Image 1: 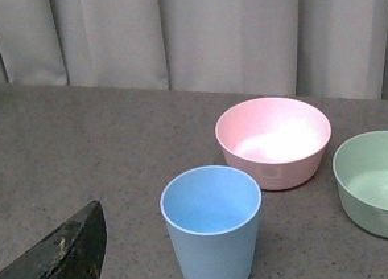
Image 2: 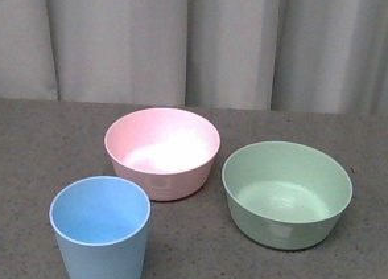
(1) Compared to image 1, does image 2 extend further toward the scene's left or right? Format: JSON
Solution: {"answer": "right"}
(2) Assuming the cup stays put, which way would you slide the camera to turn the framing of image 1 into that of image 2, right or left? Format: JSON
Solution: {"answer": "right"}
